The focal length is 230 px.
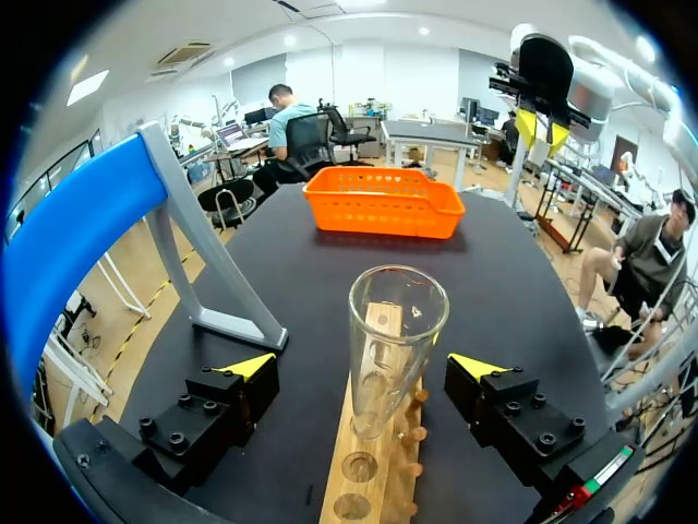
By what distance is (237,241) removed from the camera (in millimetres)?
435

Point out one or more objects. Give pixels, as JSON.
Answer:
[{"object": "test tube", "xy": [398, 317]}]

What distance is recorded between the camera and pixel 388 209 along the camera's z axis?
1.268 ft

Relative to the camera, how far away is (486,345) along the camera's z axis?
0.830 ft

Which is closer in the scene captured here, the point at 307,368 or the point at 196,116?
the point at 307,368

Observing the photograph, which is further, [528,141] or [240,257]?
[240,257]

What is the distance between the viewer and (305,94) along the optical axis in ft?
12.757

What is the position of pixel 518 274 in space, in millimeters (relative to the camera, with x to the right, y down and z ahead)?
(284, 3, 347)

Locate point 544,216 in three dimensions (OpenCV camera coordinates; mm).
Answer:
(2063, -631, 1932)

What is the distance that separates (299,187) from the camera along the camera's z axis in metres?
0.633

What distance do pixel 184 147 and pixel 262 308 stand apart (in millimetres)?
5087

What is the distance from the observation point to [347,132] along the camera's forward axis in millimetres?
2511

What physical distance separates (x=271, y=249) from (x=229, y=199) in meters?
0.836

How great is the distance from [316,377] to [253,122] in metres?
6.257

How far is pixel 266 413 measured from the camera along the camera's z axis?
19.9 centimetres

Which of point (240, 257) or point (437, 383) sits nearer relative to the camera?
point (437, 383)

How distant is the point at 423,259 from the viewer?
0.379m

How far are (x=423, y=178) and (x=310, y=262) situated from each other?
0.308 m
